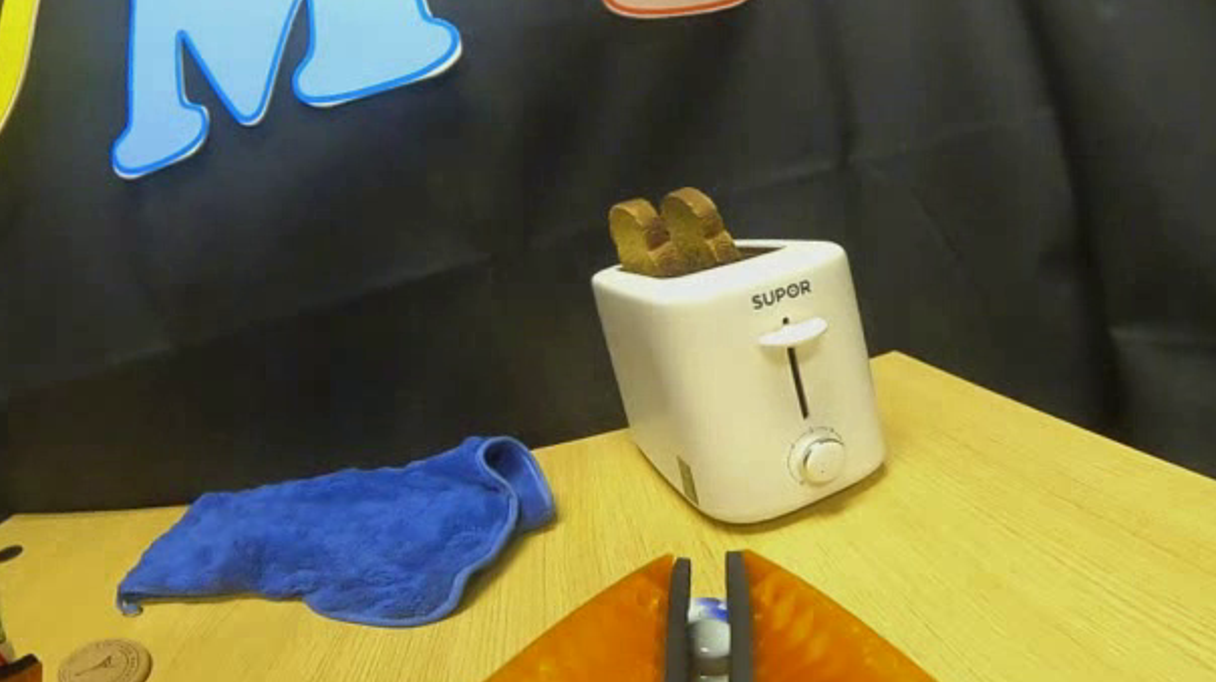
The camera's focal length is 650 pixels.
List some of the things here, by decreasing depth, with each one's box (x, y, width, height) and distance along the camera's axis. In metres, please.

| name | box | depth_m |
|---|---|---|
| blue cloth | [117, 437, 439, 189] | 0.347 |
| white toaster | [592, 239, 294, 284] | 0.322 |

